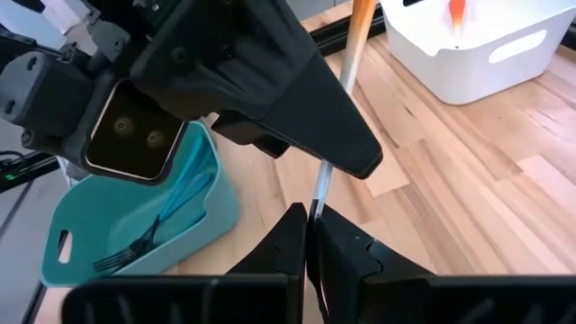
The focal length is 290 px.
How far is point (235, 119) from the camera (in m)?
0.128
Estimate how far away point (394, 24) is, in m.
0.406
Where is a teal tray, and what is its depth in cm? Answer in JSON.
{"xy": [109, 207], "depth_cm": 38.7}
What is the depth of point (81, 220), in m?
0.358
